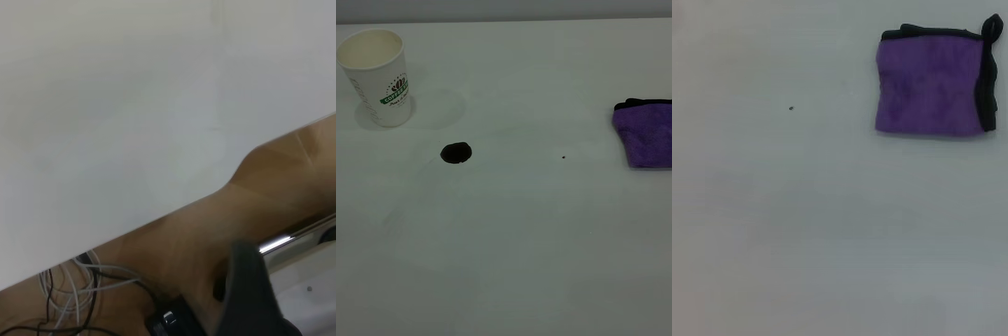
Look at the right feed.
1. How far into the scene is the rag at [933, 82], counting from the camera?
Approx. 57.5 cm
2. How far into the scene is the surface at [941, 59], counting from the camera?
Approx. 58.3 cm
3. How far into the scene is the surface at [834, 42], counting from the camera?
Approx. 63.3 cm
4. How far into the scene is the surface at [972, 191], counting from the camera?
Approx. 52.4 cm
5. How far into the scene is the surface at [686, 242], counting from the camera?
Approx. 54.7 cm
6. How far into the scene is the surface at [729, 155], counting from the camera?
Approx. 58.5 cm
